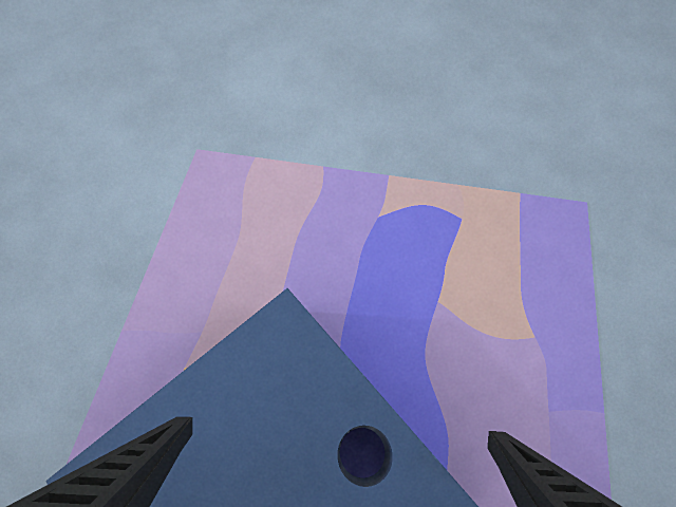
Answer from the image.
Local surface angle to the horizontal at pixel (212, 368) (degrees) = 0
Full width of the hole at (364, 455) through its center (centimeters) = 1.9
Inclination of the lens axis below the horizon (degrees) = 65
